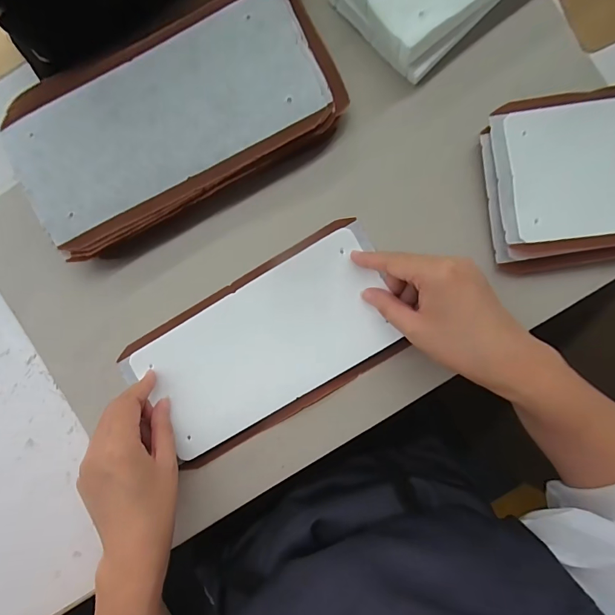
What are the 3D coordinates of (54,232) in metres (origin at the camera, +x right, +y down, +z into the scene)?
(-0.218, -0.062, 0.311)

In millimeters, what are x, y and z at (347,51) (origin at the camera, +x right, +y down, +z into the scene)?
(30, -225, 386)

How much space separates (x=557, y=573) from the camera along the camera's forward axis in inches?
9.01

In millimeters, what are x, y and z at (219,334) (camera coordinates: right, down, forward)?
(-83, 27, 346)

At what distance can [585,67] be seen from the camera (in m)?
0.395

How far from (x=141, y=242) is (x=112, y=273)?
0.041 meters

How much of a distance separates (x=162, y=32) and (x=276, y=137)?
13.2 cm

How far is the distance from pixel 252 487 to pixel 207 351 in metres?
0.130

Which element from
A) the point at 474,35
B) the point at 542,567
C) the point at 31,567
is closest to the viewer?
the point at 542,567

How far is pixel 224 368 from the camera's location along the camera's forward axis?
34.3 cm

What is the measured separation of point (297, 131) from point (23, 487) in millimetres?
405

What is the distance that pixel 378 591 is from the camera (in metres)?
0.223

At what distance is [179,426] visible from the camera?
324 mm

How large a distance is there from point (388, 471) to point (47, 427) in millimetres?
341

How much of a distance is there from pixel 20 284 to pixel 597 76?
53.9cm

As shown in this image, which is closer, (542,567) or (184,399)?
(542,567)

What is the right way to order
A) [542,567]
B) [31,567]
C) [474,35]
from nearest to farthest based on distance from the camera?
[542,567], [31,567], [474,35]

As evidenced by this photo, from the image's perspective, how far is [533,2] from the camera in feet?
1.303

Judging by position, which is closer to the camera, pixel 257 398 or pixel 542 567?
pixel 542 567

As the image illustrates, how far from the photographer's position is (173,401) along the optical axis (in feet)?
1.074

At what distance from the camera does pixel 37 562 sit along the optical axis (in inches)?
11.76

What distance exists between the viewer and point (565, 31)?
0.397 m

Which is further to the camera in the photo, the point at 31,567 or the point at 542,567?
the point at 31,567
